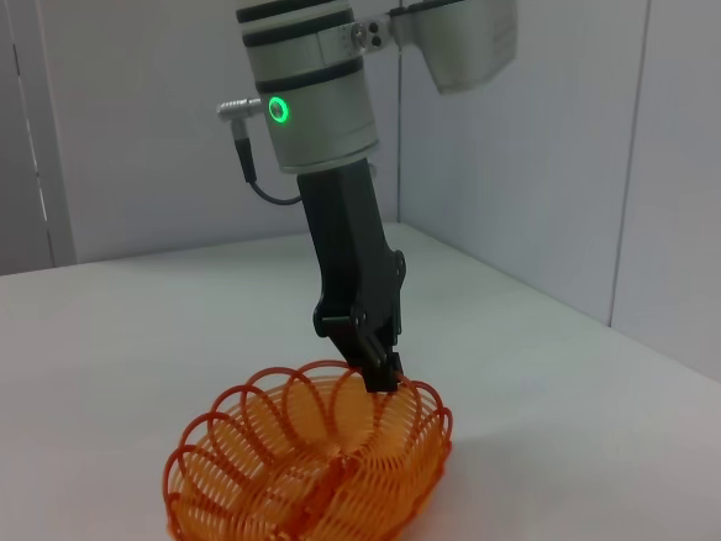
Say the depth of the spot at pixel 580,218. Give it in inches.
About 25.1 in
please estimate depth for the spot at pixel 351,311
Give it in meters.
About 0.386 m
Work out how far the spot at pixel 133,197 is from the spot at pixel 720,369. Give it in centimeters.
About 60.4 cm
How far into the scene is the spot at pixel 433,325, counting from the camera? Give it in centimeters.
About 64.2 cm
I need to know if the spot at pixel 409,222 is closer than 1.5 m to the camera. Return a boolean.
True
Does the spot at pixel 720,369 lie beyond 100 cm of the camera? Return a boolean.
False
